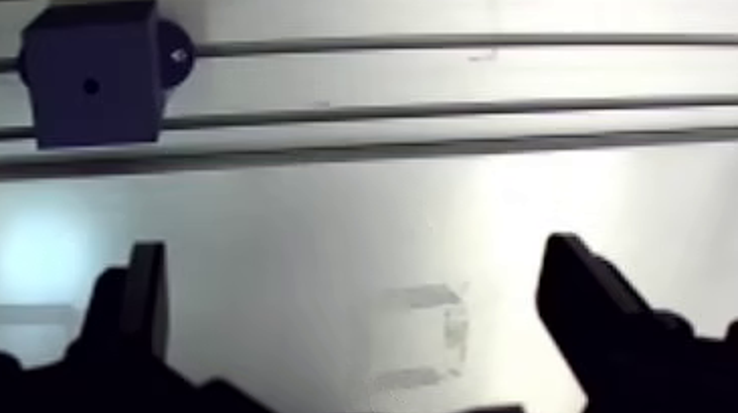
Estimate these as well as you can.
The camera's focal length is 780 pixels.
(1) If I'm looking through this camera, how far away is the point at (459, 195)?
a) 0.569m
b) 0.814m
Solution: a
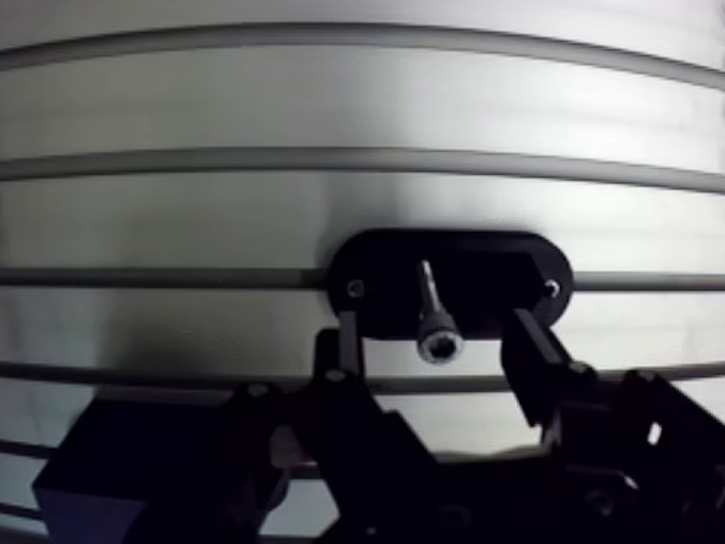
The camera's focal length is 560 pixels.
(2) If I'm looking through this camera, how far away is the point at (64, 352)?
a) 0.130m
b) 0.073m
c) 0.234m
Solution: c
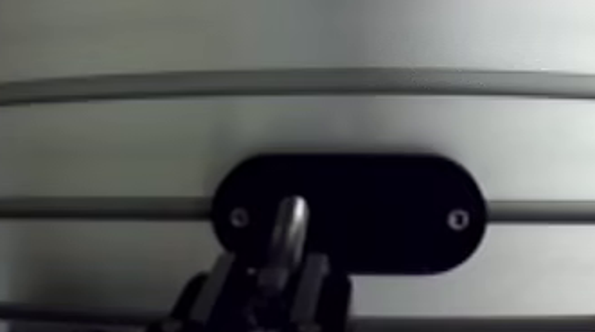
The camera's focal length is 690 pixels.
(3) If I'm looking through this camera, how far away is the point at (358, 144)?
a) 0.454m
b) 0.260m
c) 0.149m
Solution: b
